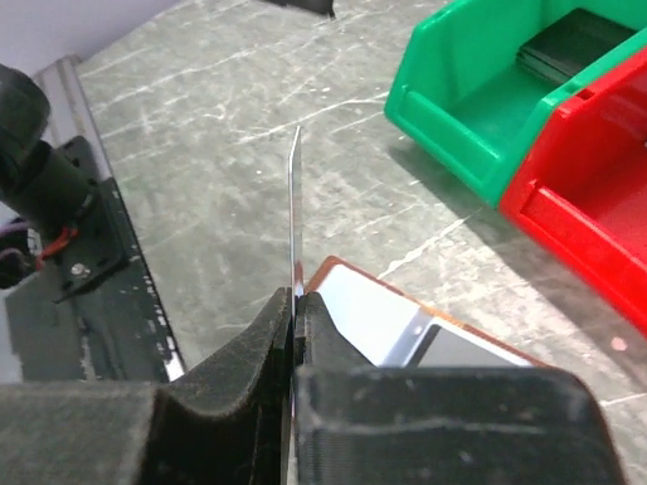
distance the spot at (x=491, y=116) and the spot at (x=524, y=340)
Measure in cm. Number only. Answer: 17.7
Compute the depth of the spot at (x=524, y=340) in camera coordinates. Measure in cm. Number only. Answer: 28.1
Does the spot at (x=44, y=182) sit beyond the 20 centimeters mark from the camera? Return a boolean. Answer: true
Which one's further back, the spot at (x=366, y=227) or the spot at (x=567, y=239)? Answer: spot at (x=366, y=227)
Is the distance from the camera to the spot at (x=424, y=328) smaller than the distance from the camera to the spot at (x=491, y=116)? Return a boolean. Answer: true
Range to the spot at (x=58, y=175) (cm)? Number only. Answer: 41.0
